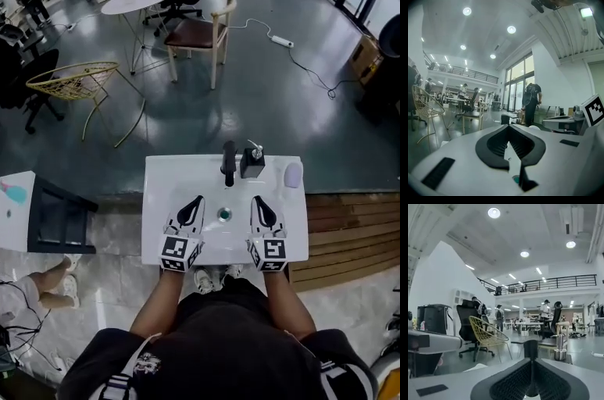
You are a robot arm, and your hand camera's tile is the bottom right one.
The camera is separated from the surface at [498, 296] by 24.8 feet.
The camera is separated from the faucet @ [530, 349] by 0.7 feet.
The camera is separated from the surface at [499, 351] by 6.7 feet.
